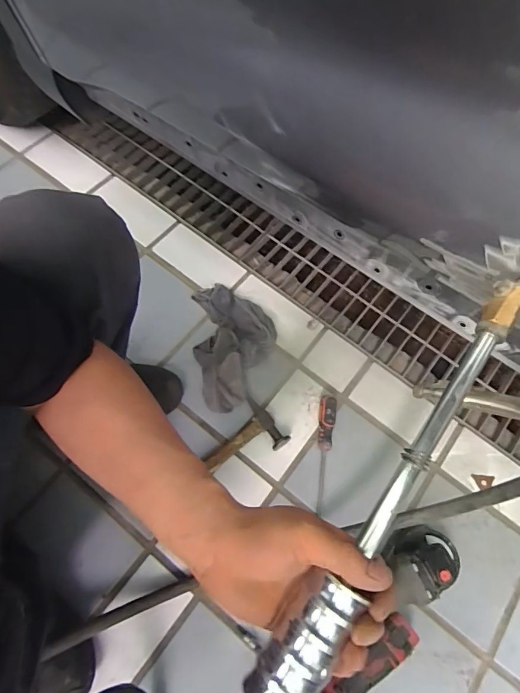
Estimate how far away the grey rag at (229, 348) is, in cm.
77.7
